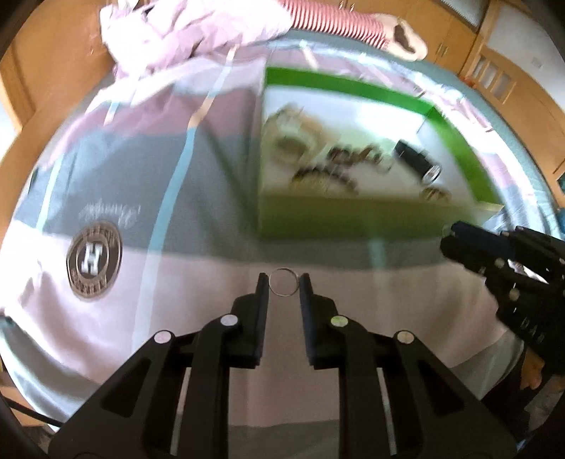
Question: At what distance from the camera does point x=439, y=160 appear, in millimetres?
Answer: 263 millimetres or so.

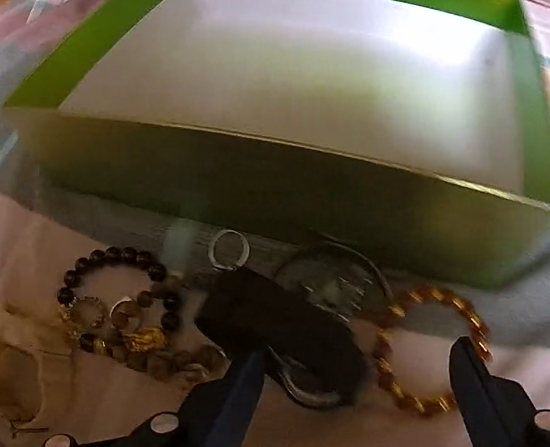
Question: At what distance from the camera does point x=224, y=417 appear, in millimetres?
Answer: 80 millimetres or so.

